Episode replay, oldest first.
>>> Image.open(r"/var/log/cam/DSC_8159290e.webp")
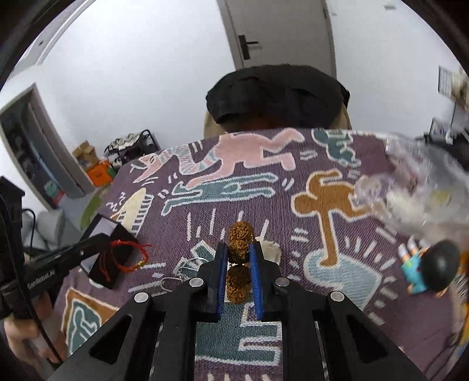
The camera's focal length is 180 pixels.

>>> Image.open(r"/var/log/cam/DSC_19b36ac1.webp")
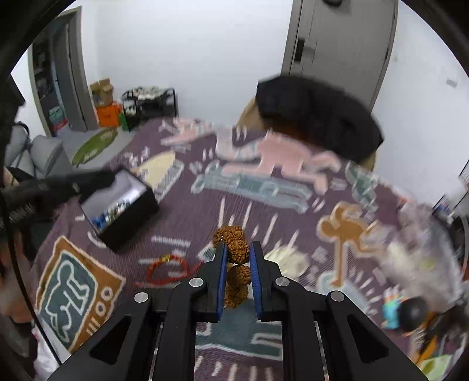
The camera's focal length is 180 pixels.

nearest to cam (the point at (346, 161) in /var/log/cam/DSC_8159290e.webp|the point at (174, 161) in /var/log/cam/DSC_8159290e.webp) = point at (346, 161) in /var/log/cam/DSC_8159290e.webp
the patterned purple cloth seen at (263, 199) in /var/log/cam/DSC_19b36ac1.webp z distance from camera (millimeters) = 336
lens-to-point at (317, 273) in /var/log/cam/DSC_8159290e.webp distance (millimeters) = 203
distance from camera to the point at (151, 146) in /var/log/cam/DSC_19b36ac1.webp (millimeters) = 418
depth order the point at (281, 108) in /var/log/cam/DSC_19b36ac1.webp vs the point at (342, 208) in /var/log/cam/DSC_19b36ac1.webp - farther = point at (281, 108) in /var/log/cam/DSC_19b36ac1.webp
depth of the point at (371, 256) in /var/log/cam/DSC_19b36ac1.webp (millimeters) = 268
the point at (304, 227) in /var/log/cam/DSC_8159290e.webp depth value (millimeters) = 254
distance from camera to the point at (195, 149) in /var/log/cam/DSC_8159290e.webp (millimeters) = 443
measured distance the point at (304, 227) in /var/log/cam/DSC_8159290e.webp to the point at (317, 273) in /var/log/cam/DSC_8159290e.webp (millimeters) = 74
